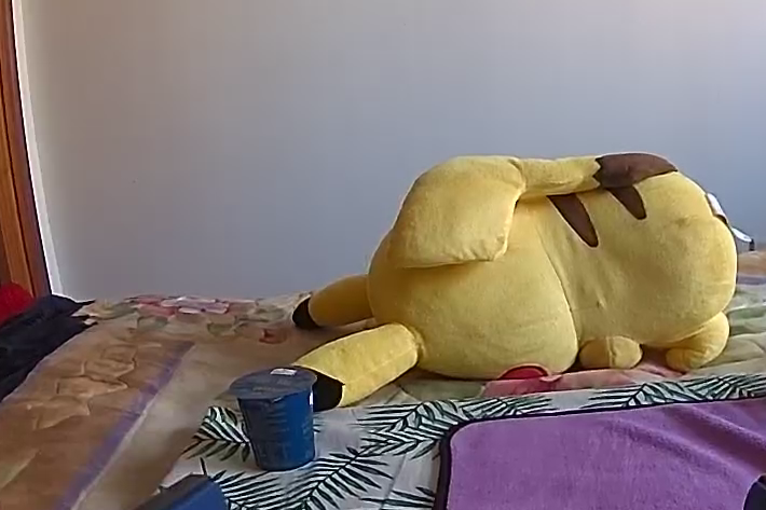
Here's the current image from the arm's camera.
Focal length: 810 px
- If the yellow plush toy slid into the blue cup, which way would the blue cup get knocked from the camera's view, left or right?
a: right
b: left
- b
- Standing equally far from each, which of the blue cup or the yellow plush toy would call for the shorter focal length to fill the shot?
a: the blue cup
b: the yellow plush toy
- b
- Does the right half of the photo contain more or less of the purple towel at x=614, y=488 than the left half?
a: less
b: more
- b
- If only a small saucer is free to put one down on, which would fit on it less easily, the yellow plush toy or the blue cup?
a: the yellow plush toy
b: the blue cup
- a
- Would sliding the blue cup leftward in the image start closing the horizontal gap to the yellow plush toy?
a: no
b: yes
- a
